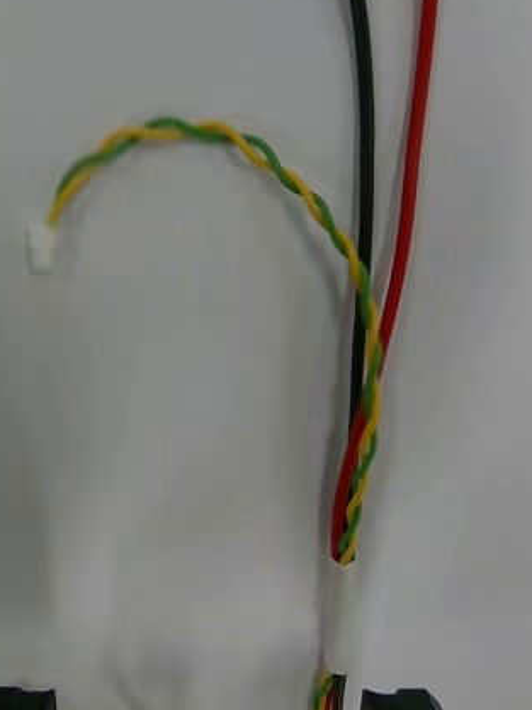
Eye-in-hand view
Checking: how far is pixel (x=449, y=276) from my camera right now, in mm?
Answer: 102
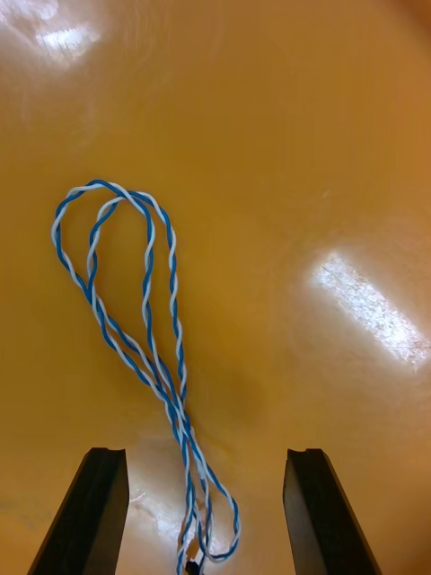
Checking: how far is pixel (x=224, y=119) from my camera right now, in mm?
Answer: 100
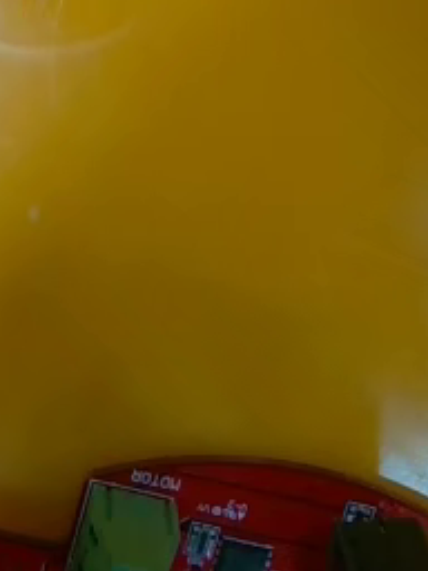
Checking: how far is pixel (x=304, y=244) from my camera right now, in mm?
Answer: 98
